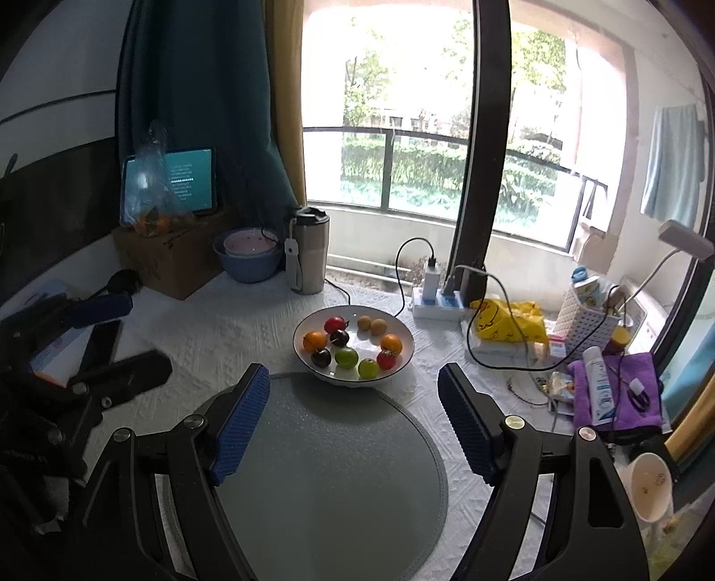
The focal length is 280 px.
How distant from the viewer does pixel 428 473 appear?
0.805 feet

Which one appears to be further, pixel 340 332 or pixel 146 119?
pixel 146 119

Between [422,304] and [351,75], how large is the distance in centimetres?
150.0

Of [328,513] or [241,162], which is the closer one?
[328,513]

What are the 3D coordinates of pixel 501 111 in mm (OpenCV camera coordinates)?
(278, -342, 380)

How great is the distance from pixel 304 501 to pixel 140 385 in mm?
215

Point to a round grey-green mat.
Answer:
(330, 465)

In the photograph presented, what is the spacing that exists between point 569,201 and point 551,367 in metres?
1.909

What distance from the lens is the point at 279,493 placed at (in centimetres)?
21.9

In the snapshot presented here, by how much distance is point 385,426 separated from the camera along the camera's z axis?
302mm

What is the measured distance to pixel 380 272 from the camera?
204.3 centimetres

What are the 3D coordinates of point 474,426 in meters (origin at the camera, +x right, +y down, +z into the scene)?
(0.040, 0.045, 0.078)

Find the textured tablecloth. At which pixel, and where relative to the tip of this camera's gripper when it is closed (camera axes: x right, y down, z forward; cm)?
(231, 330), offset (-21.0, 2.9, 30.7)

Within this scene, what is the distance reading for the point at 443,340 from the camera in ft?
1.463

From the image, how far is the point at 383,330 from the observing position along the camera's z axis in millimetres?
442

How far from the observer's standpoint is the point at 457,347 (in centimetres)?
43.0

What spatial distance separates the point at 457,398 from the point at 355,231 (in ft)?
6.545

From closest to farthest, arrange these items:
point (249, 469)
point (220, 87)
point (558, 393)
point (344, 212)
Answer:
point (249, 469), point (558, 393), point (220, 87), point (344, 212)

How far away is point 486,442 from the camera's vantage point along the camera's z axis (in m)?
0.068
